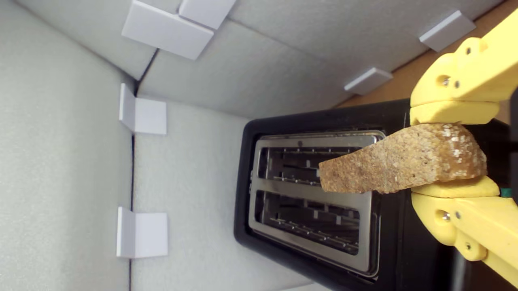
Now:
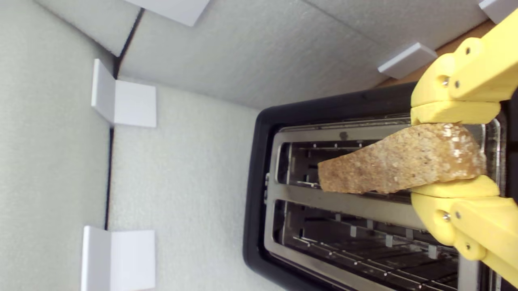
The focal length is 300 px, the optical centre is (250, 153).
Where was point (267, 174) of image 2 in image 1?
[251, 171]
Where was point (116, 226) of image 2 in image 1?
[139, 209]
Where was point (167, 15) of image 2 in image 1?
[176, 52]
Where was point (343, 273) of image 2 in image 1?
[297, 238]
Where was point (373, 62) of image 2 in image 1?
[339, 83]
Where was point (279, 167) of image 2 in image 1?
[259, 166]
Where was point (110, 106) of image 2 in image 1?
[132, 118]
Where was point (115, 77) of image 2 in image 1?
[135, 96]
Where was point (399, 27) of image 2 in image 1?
[355, 57]
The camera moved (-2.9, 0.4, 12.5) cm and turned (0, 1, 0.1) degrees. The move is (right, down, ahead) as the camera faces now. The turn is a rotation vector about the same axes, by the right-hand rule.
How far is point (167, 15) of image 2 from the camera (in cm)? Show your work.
Match in image 1: (176, 52)
Lens distortion: small
Corrected for the turn = (176, 52) rotated by (0, -1, -0.1) degrees = (170, 52)
Shift in y = 52 - 15 = 37 px
Pixels from centre = 52 - 153 = -101 px
Depth = (focal length * move down - pixels from centre * move ahead) / shift = (300 * 0.4 - (-101) * 12.5) / 37 = (120 - (-1262.5)) / 37 = 1382.5 / 37 = 37.4 cm
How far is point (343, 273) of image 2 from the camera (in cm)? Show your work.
Match in image 1: (297, 238)
Lens distortion: small
Corrected for the turn = (297, 238) rotated by (0, -1, -0.1) degrees = (292, 238)
Shift in x = 292 - 343 = -51 px
Pixels from centre = 292 - 250 = 42 px
Depth = (focal length * move right - pixels from centre * move ahead) / shift = (300 * (-2.9) - 42 * 12.5) / (-51) = (-870 - 525) / (-51) = -1395 / (-51) = 27.4 cm
